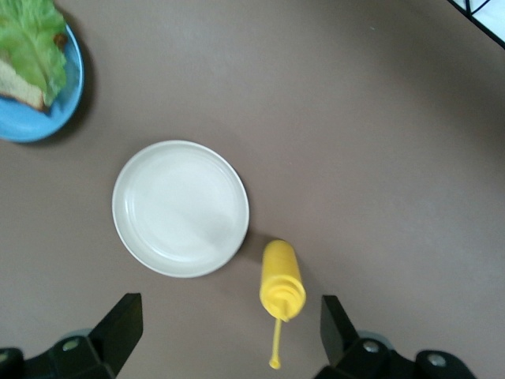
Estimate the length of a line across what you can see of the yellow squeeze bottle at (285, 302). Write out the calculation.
True size ≈ 4.4 cm
Edges: (263, 306), (305, 300)
Size in pixels = √((305 - 263)² + (306 - 300)²) = 42 px
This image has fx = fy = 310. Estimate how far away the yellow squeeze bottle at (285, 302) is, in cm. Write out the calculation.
Depth = focal length × true size / size in pixels = 310 × 4.4 / 42 = 32.5 cm
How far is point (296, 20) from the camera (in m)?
0.416
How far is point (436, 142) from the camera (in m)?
0.426
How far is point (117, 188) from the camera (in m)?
0.438
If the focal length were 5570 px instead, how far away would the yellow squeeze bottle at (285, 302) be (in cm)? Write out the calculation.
Depth = focal length × true size / size in pixels = 5570 × 4.4 / 42 = 583.5 cm
